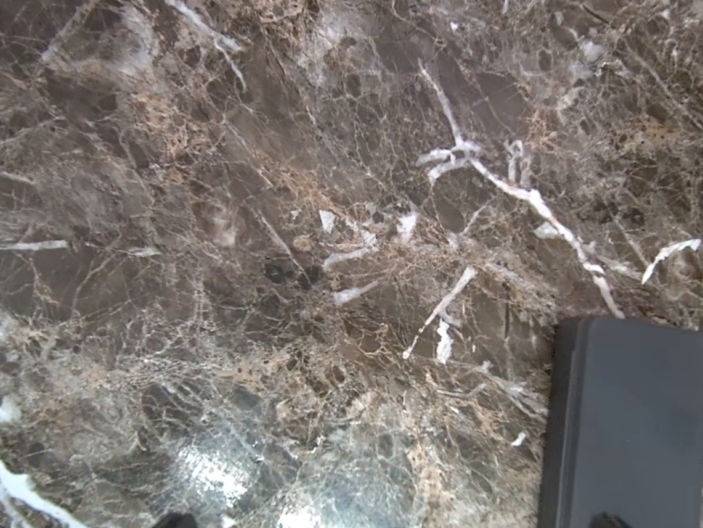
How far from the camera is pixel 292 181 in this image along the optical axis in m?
0.209

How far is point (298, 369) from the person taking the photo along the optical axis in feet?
0.648

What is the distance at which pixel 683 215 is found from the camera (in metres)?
0.214

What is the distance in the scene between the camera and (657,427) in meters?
0.174

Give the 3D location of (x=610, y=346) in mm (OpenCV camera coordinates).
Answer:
(121, 36, 180)

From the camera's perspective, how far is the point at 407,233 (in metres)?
0.208

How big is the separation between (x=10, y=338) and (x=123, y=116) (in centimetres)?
10.5

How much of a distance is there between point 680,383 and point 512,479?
0.299 ft

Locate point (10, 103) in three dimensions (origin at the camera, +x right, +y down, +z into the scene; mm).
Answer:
(-152, -66, 209)

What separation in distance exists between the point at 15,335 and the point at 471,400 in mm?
210

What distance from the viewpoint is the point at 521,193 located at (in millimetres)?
212

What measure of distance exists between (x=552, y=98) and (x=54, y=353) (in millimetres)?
269

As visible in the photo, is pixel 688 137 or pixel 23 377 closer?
pixel 23 377

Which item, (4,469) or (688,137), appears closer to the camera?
(4,469)

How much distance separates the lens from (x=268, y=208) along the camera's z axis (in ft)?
0.679

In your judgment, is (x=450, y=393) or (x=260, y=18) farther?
(x=260, y=18)

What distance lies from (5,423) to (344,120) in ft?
0.653

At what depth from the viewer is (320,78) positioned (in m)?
0.216

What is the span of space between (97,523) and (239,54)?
0.213 m

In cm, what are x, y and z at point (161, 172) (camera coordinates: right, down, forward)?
(-8.7, -3.9, 20.7)

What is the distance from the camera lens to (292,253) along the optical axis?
20.4 centimetres
